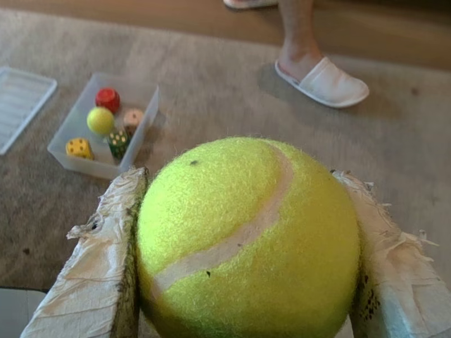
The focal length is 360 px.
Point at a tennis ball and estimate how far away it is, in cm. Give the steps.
Position in the image: (99, 119)
Edges: (88, 114), (113, 127)
Size in pixels = sqrt((113 - 88)^2 + (127 - 114)^2) = 28 px
Actual size: about 6.9 cm
Distance = focal length * actual size / size in pixels = 360 * 6.9 / 28 = 88.7 cm
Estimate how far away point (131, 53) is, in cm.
108.7
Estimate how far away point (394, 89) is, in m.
1.034
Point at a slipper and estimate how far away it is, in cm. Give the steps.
Position in the image: (337, 90)
Edges: (309, 96), (332, 62)
Size in pixels = sqrt((332 - 309)^2 + (96 - 62)^2) = 41 px
Actual size: about 10.7 cm
Distance = focal length * actual size / size in pixels = 360 * 10.7 / 41 = 94.0 cm
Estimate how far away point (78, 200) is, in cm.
82.8
